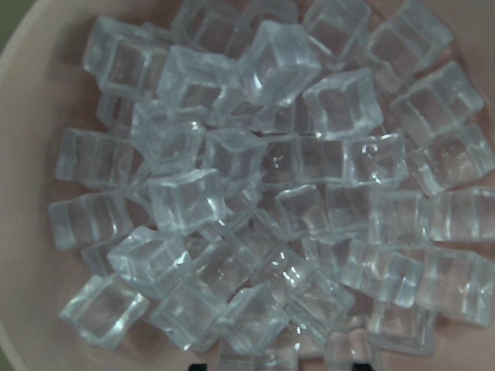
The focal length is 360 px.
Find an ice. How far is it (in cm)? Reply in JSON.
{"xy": [107, 307], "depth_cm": 13.9}
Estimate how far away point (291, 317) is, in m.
0.155
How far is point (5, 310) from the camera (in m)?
0.119
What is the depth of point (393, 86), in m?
0.139
